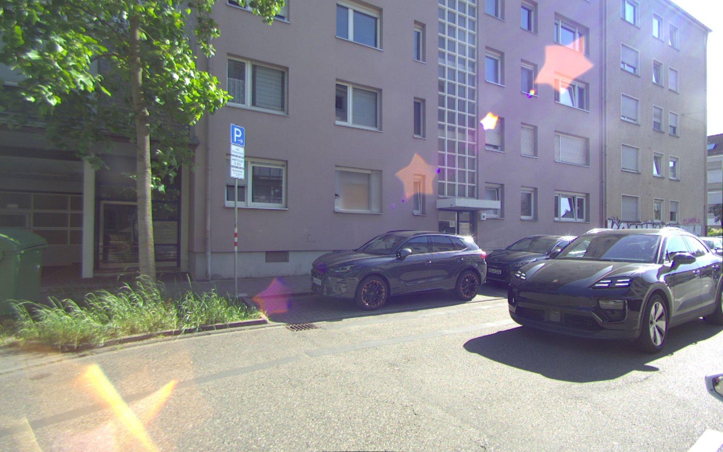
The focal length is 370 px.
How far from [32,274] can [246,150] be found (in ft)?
18.9

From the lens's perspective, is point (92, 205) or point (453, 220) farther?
point (453, 220)

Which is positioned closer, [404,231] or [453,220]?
[404,231]

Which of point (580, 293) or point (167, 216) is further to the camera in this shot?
point (167, 216)

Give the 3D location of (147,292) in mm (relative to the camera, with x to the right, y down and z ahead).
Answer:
(-3678, 1028, 6272)

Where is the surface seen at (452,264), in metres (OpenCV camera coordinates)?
(2.05, 0.80, 8.66)

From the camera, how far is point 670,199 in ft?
79.9

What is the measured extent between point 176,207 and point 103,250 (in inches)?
144

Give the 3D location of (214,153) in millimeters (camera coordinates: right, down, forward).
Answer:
(-4145, -1999, 10235)

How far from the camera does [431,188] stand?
14051 mm

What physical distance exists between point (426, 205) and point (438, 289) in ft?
15.6

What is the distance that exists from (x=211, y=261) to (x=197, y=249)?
0.47 meters

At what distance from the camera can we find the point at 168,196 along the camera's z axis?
13834 millimetres

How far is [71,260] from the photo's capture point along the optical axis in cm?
1458

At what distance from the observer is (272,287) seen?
29.5ft

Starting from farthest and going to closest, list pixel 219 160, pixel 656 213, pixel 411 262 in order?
pixel 656 213
pixel 219 160
pixel 411 262

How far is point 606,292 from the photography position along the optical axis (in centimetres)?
499

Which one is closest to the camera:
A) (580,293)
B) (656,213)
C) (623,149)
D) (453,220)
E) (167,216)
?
(580,293)

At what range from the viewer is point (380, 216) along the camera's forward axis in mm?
12940

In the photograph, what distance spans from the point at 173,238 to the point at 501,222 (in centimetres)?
1281

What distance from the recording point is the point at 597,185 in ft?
64.4

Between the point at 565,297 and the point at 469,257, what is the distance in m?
3.77

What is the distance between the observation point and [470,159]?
50.8 ft
